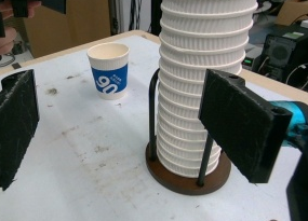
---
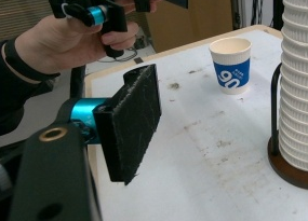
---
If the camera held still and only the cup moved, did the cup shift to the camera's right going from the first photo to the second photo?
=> yes
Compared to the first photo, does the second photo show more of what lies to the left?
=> yes
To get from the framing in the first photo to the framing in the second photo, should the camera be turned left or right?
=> left
